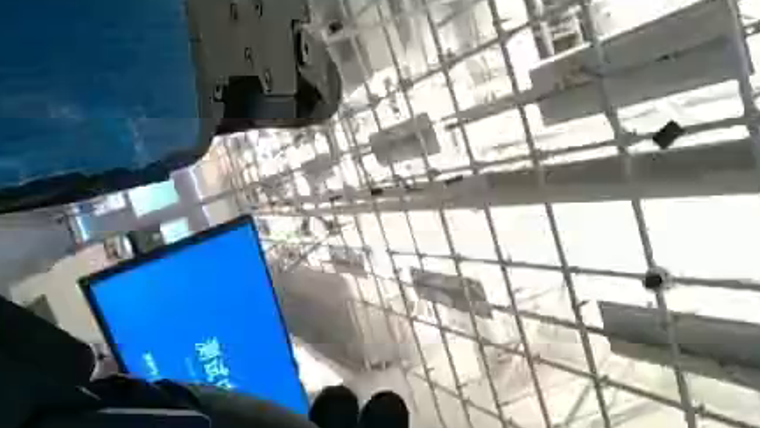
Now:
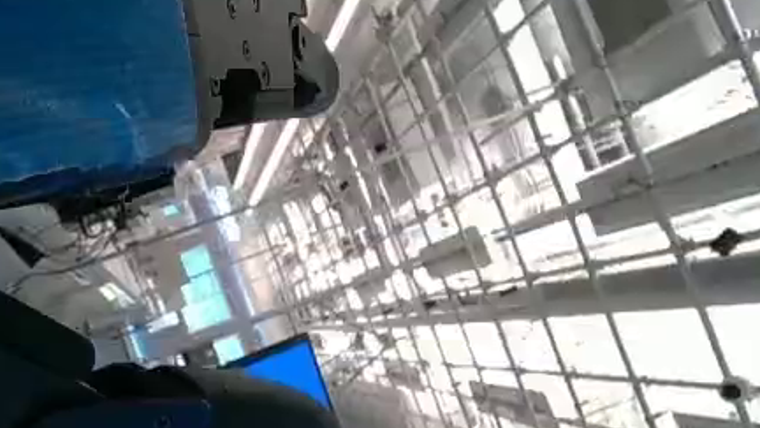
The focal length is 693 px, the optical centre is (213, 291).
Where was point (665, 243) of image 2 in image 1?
[610, 135]
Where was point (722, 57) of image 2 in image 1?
out of view
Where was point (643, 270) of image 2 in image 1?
[585, 161]
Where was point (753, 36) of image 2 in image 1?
out of view
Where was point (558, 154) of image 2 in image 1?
[514, 39]
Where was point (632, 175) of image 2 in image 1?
[584, 64]
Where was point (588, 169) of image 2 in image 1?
[542, 57]
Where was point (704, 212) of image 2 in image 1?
[650, 104]
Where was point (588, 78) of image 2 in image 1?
out of view
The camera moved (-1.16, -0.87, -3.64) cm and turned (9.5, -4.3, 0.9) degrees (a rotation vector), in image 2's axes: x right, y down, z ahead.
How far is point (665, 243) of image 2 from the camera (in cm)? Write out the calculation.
In image 1: (610, 135)
Lens distortion: small
Without the rotation = (610, 135) rotated by (-9.5, 4.3, -0.9) degrees = (670, 241)
Shift in x = 670 - 665 = 5 px, too small to triangulate
Depth by eye ~ 297.7 cm
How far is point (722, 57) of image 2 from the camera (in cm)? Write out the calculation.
In image 1: out of view, so can't triangulate
Depth by eye ~ 240.0 cm
